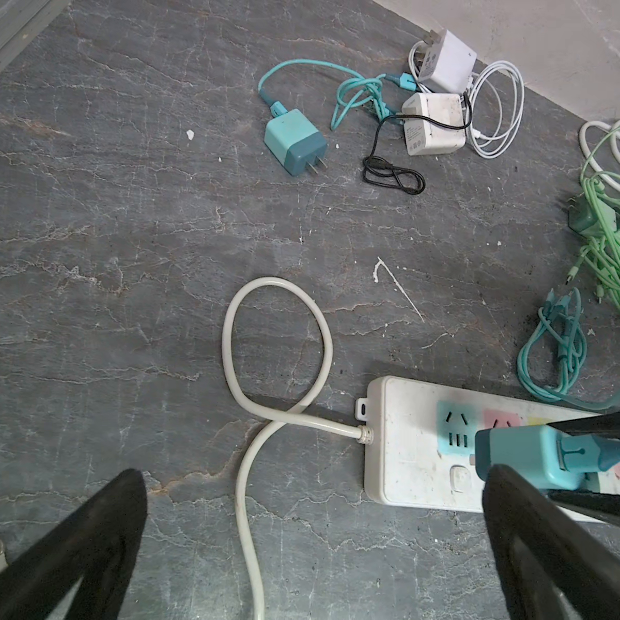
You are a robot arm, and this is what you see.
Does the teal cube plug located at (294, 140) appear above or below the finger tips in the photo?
In the photo, the teal cube plug located at (294, 140) is above the finger tips.
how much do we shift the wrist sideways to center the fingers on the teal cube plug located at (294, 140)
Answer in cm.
My estimate is 1.6 centimeters to the left.
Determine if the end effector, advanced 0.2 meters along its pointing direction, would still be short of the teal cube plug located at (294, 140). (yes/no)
yes
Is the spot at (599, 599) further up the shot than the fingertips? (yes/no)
No.
